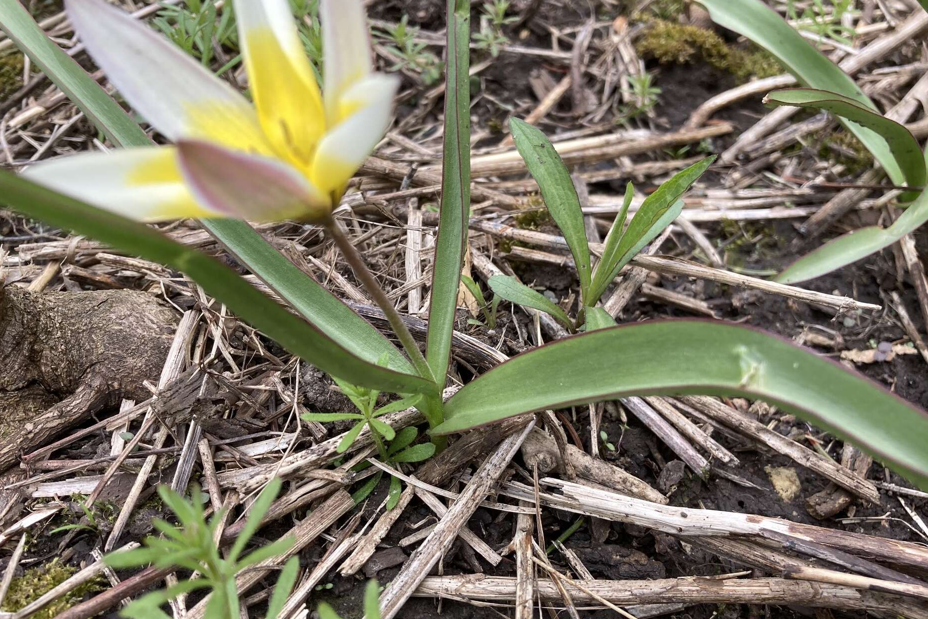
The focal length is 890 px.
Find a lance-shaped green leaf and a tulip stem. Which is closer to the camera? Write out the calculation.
Lance-shaped green leaf: pixel (791, 55), depth ≈ 24.5 cm
Tulip stem: pixel (379, 297), depth ≈ 15.6 cm
Comparison: 15.6 < 24.5
Closer to the camera: tulip stem
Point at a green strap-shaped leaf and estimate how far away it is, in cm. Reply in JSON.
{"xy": [307, 294], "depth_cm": 17.9}
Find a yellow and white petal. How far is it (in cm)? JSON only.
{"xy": [161, 76], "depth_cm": 13.3}
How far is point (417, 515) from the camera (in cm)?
18.5
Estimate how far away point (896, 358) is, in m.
0.229
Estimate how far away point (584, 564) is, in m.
0.182
